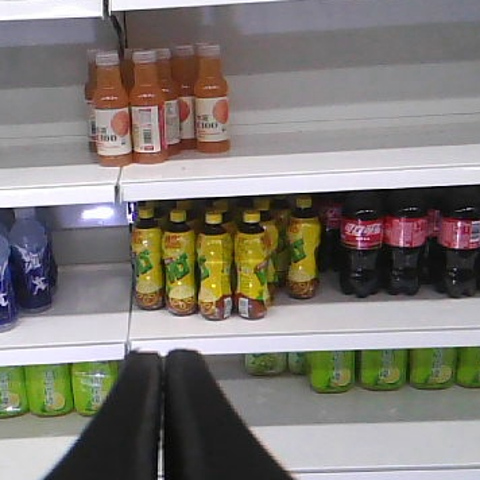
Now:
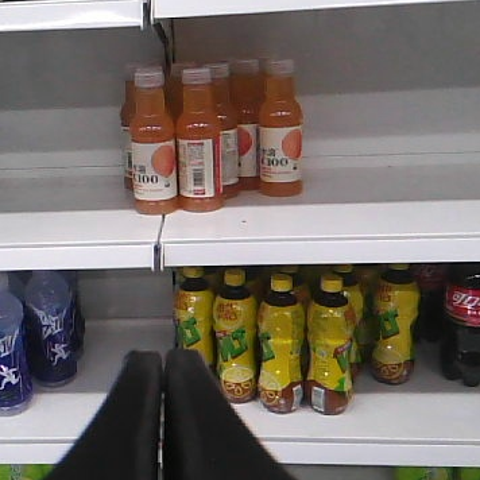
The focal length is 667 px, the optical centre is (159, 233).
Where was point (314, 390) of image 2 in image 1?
[241, 301]
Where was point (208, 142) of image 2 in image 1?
[154, 108]
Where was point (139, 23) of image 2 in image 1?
[100, 15]
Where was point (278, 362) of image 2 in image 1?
[212, 279]
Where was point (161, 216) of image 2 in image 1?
[119, 167]
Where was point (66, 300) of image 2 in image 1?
[43, 241]
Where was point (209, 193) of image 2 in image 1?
[156, 148]
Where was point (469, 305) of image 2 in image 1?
[357, 233]
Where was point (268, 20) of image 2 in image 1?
[201, 14]
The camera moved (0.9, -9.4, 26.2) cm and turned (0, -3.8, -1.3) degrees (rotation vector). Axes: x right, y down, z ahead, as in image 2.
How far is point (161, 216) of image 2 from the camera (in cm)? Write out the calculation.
Same point in image 1: (119, 167)
Lens distortion: small
Corrected for the turn = (119, 167) rotated by (0, 3.8, 1.3) degrees = (165, 167)
Shift in y = 167 − 216 = -49 px
Pixels from centre = 167 − 233 = -66 px
Depth = (focal length × move down − pixels from centre × move ahead) / shift = (667 × (-9.4) − (-66) × 26.2) / (-49) = (-6269.8 − (-1729.2)) / (-49) = -4540.6 / (-49) = 92.7 cm
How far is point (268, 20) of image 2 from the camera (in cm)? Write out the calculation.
Same point in image 1: (201, 14)
Lens distortion: small
Corrected for the turn = (201, 14) rotated by (0, 3.8, 1.3) degrees = (251, 14)
Shift in x = 251 − 268 = -17 px
Pixels from centre = 251 − 159 = 92 px
Depth = (focal length × move right − pixels from centre × move ahead) / shift = (667 × 0.9 − 92 × 26.2) / (-17) = (600.3 − 2410.4) / (-17) = -1810.1 / (-17) = 106.5 cm
